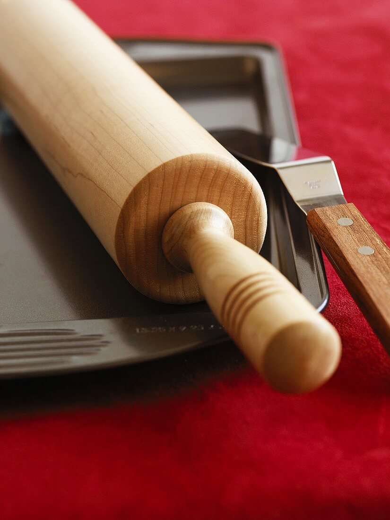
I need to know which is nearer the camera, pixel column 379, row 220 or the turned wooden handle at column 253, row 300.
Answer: turned wooden handle at column 253, row 300
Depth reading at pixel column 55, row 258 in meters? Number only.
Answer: 0.48
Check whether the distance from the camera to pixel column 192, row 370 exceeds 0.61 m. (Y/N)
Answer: N
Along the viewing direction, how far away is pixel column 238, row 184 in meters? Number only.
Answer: 0.42
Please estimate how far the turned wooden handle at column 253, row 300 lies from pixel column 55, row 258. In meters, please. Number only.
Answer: 0.16
